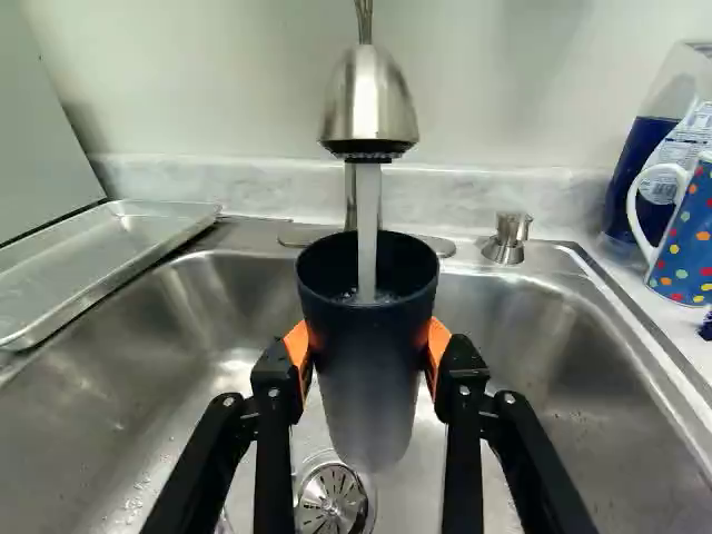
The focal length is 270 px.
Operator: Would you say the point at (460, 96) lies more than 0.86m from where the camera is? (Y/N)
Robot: N
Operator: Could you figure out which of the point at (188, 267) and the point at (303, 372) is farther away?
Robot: the point at (188, 267)
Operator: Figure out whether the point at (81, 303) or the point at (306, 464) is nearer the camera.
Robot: the point at (81, 303)
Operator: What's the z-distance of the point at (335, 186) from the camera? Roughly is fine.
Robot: about 0.42m
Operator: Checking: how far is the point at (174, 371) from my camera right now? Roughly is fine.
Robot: about 0.37m
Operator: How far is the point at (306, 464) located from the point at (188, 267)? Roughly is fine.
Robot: about 0.31m
